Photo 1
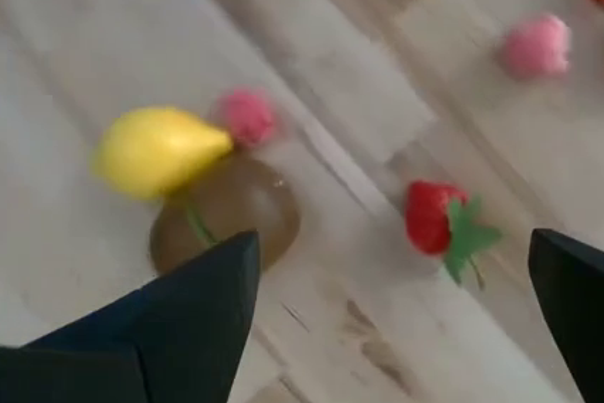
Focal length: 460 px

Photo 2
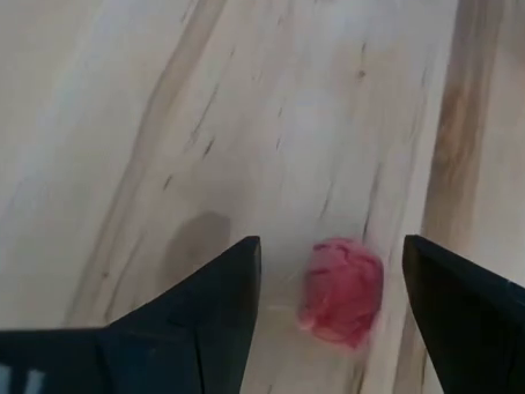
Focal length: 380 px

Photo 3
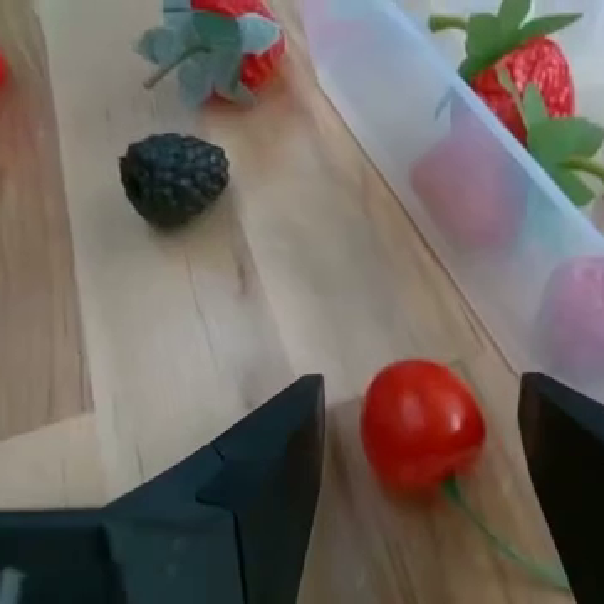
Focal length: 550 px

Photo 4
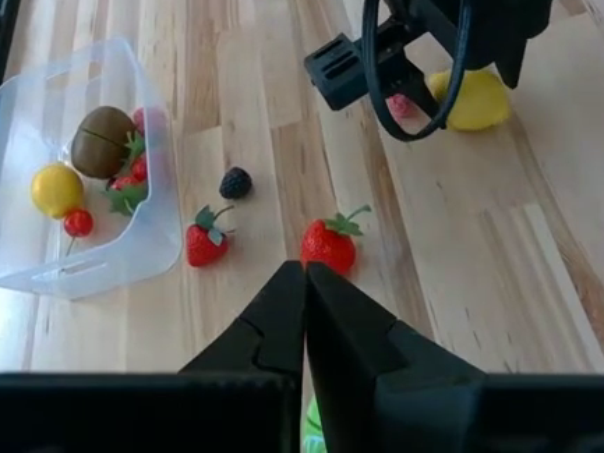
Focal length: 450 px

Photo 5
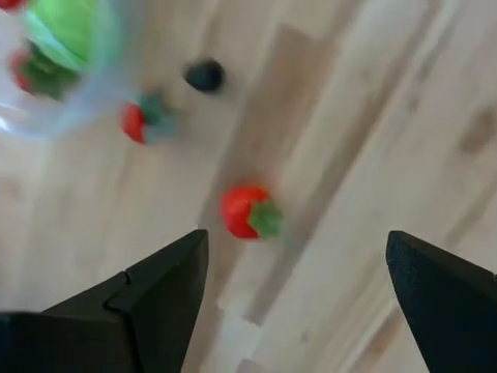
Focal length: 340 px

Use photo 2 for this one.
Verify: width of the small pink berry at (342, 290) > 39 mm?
no
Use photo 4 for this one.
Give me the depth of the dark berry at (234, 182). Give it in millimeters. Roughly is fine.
Roughly 349 mm.
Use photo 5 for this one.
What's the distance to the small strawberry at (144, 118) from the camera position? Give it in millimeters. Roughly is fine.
225 mm or so.
